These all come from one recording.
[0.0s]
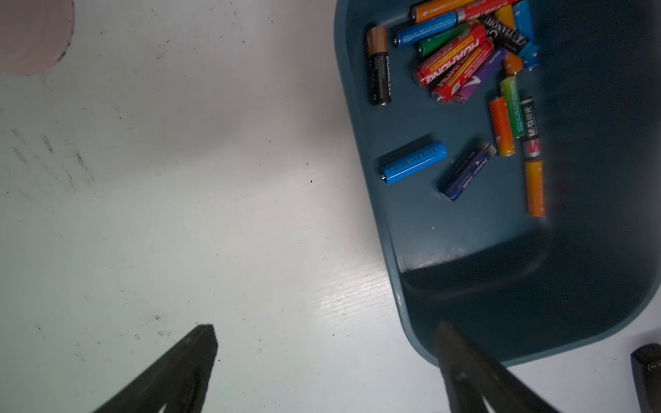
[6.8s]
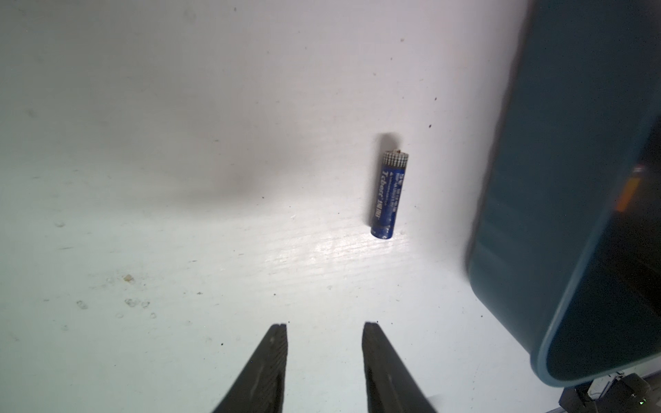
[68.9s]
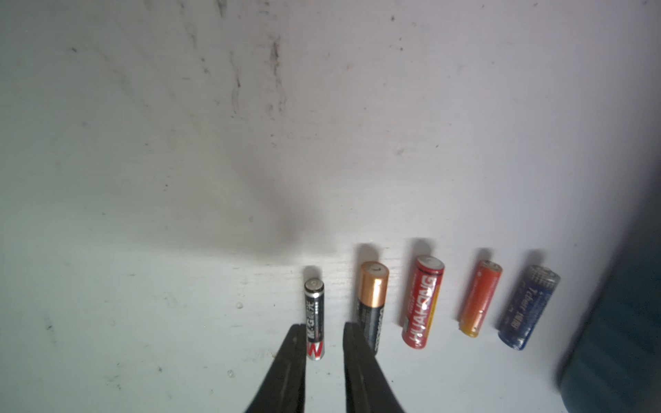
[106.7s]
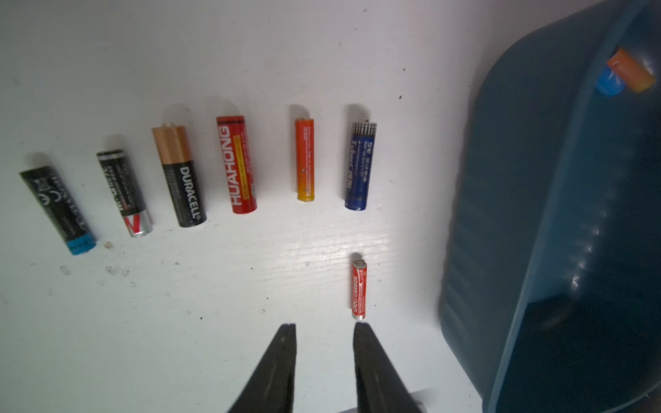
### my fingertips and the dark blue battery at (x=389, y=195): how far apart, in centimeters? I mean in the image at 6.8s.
7 centimetres away.

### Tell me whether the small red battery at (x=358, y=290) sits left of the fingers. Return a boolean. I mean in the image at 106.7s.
False

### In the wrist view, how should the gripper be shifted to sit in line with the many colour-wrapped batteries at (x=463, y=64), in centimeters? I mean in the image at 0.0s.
About 10 centimetres to the right and 10 centimetres up.

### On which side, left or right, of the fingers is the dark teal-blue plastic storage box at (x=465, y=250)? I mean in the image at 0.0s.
For the dark teal-blue plastic storage box at (x=465, y=250), it's right.

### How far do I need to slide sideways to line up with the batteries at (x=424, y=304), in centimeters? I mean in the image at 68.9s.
That's 5 centimetres to the right.

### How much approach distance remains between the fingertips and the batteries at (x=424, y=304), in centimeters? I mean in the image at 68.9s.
Around 2 centimetres forward.

